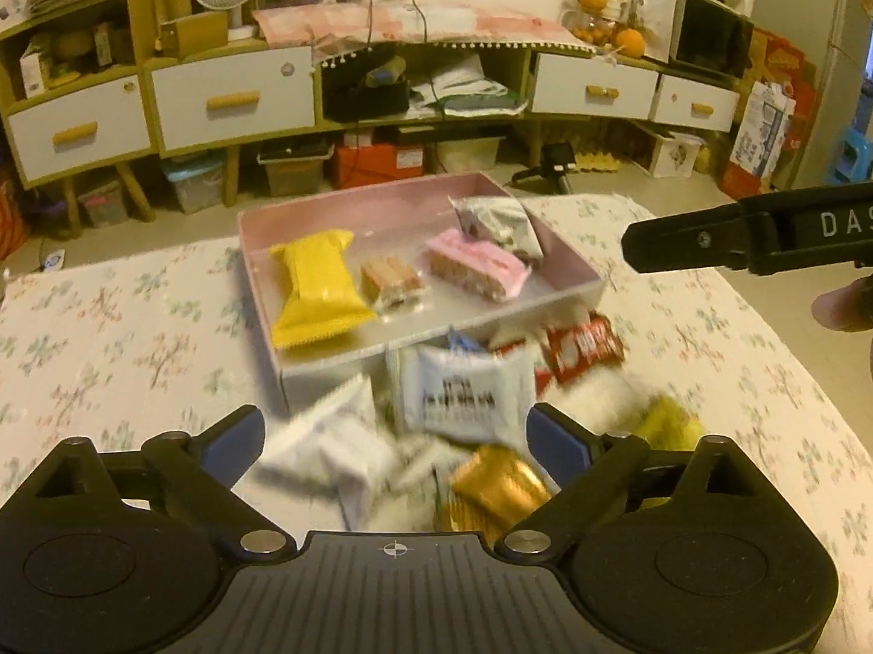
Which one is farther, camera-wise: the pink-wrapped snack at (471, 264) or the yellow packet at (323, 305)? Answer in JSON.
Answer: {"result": "pink-wrapped snack"}
